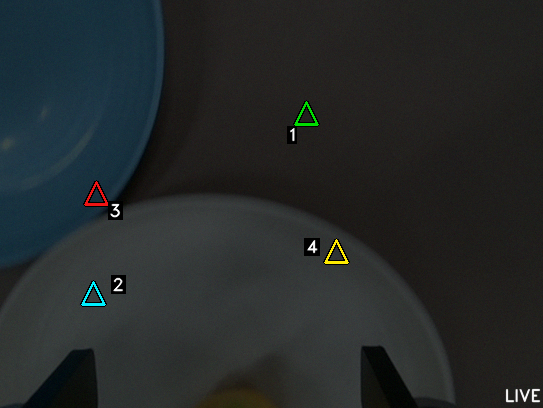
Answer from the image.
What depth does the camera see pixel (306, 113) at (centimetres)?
20.6 cm
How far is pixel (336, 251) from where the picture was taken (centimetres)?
21.1 cm
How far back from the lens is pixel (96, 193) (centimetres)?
19.8 cm
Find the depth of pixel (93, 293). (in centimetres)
22.2 cm
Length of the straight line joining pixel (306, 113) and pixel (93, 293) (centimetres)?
13.6 cm
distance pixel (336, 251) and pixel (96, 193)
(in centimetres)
11.2 cm
